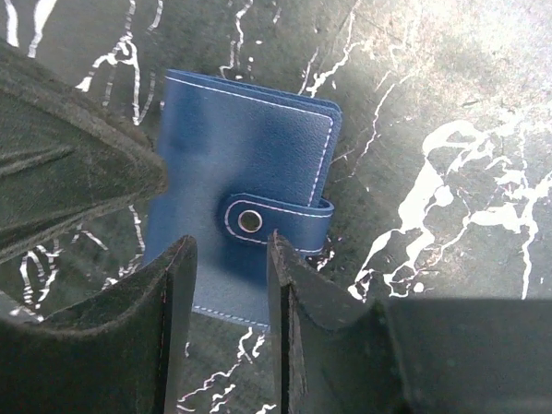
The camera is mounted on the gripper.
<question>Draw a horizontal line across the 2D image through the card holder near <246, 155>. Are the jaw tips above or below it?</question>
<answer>below</answer>
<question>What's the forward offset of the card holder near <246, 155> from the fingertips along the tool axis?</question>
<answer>about 3.5 cm</answer>
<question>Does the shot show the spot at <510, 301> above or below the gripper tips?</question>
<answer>below</answer>
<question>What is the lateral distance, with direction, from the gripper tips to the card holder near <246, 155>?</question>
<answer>right by 0.7 cm</answer>
